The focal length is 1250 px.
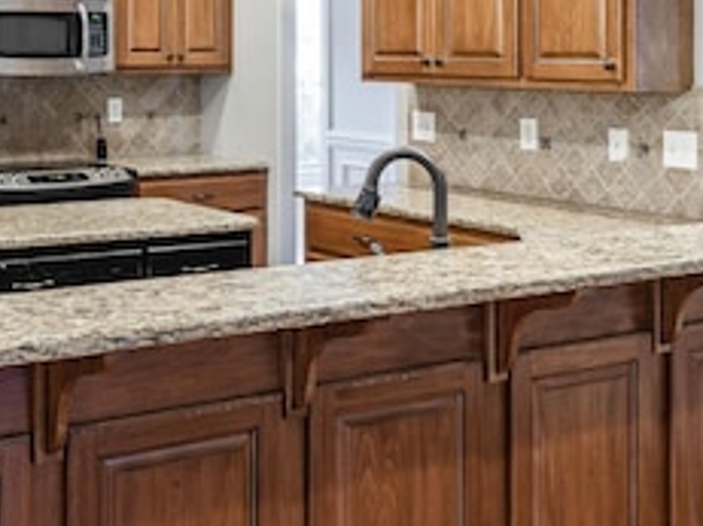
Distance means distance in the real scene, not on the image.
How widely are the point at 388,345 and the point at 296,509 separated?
34 cm

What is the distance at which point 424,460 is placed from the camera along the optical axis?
2471 mm

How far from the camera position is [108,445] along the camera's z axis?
203cm

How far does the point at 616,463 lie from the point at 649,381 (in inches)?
7.5

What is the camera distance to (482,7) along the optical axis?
171 inches

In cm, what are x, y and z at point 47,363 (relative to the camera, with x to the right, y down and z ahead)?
(-46, 16, 189)

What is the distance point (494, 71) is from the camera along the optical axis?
4328 mm

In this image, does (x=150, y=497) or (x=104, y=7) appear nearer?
(x=150, y=497)

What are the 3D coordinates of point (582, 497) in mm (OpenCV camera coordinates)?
(459, 473, 2757)

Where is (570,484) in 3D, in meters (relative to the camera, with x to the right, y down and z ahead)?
(0.43, 0.45, 2.73)

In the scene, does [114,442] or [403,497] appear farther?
[403,497]

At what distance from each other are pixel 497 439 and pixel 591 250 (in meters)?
0.43

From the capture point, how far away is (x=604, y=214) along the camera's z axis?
431 centimetres

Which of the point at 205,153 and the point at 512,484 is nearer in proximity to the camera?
the point at 512,484

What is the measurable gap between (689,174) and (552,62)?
21.5 inches

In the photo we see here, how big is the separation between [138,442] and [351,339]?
449 millimetres

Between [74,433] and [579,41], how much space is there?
2.56 metres

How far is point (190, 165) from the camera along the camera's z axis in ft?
18.9

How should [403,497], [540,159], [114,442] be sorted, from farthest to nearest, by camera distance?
[540,159] > [403,497] > [114,442]

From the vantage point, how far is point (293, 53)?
5.96 meters

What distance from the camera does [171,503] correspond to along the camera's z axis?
2127 millimetres

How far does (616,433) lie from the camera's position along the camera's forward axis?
9.20 feet

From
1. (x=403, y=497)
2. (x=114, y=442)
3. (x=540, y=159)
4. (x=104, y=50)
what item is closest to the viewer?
(x=114, y=442)
